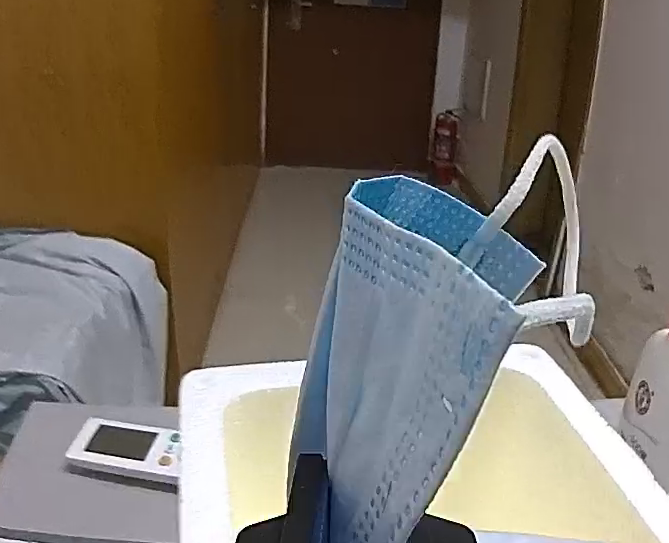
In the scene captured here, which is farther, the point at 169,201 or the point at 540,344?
the point at 540,344

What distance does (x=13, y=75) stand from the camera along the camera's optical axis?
1.166 m

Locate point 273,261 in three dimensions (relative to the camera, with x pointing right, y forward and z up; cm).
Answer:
(-25.4, 256.4, 4.2)

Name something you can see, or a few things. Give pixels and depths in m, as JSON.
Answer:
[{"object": "blue surgical mask", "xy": [409, 378], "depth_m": 0.083}, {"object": "white remote", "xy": [129, 448], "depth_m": 0.420}]

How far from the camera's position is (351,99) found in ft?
12.102

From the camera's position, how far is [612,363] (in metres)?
1.738

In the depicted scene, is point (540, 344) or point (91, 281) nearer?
point (91, 281)

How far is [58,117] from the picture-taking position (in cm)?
121.3

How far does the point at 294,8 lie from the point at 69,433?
344.6 centimetres

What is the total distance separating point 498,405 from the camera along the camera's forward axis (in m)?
0.277

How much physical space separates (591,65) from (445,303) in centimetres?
214.5

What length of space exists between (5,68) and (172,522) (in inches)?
45.91

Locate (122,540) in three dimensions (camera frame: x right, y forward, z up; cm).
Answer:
(-13.9, 35.6, -17.2)

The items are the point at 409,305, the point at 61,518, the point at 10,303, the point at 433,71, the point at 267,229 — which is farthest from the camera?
the point at 433,71

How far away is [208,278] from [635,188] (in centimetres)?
134.6

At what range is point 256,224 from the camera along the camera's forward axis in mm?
2954

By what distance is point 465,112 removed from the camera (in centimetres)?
350.9

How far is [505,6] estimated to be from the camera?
274.8cm
